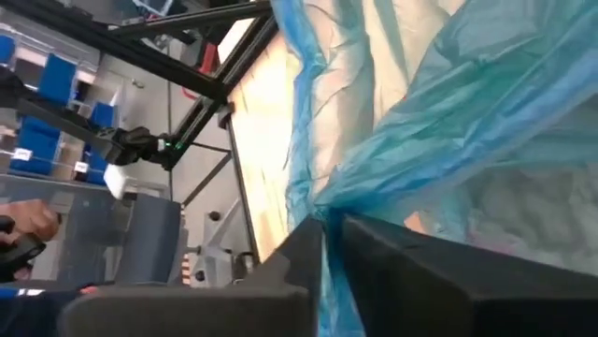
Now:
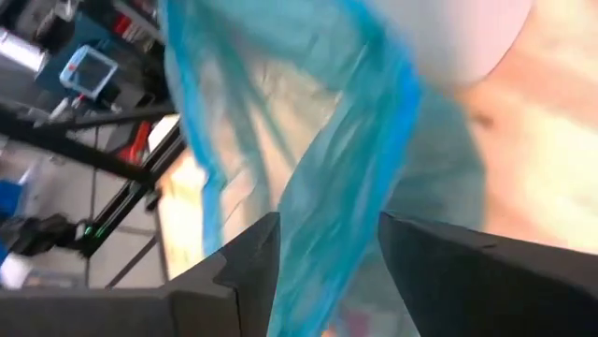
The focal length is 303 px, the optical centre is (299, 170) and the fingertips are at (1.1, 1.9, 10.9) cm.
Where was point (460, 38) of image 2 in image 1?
out of view
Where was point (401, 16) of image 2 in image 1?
out of view
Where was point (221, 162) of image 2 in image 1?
[319, 41]
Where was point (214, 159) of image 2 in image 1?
[310, 38]
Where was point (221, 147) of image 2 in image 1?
[322, 18]
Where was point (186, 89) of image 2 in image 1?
out of view
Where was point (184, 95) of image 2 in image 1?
out of view
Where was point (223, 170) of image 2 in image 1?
[321, 52]
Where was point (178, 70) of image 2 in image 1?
out of view
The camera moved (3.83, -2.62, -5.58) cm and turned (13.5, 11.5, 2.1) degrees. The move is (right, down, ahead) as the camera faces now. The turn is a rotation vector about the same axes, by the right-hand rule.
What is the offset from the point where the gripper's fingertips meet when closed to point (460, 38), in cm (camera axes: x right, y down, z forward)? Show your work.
Match in image 1: out of view, so can't triangulate
Estimated depth ≈ 28.6 cm
Right of the camera ≈ 15.3 cm
Down from the camera ≈ -12.6 cm
From the fingertips = (right, down, depth) − fingertips = (15.3, -12.6, 28.6) − (1.1, 1.9, 10.9) = (14.2, -14.5, 17.7) cm
If I closed now, would that point be between the fingertips? no
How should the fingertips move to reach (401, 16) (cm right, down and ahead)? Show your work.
Match in image 1: out of view, so can't triangulate
Estimated depth ≈ 29.4 cm
Right of the camera ≈ 10.0 cm
Down from the camera ≈ -15.1 cm
From the fingertips = (right, down, depth) − fingertips = (10.0, -15.1, 29.4) − (1.1, 1.9, 10.9) = (8.9, -17.0, 18.5) cm
If I closed now, would that point be between the fingertips? no
